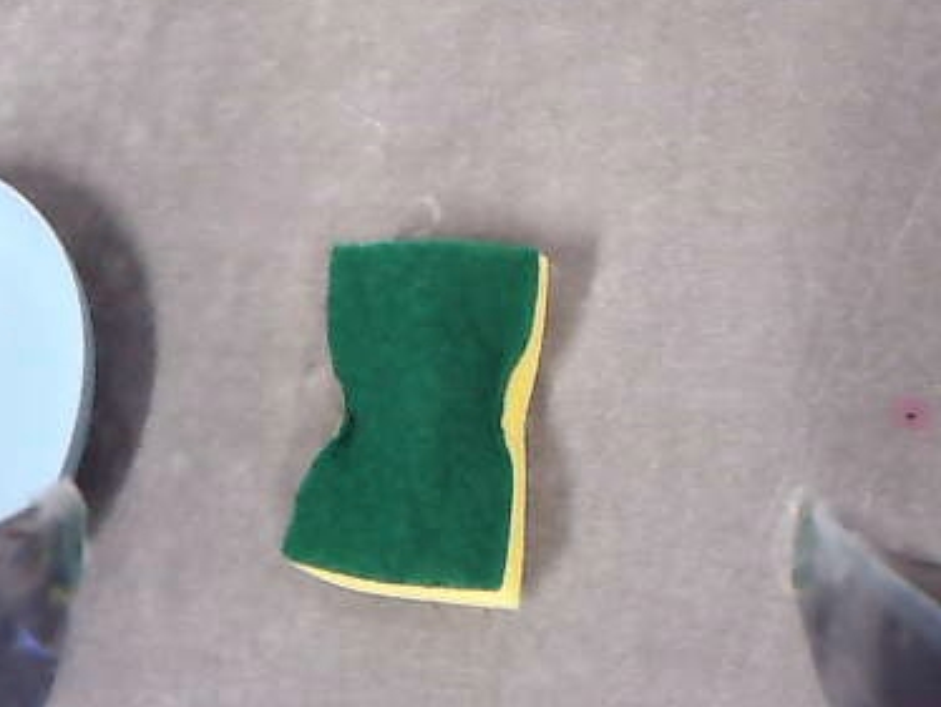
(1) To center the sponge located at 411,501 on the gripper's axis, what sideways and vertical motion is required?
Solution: 0.3 inches to the left, then 3.7 inches down.
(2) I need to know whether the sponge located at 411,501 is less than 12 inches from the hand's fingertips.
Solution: Yes.
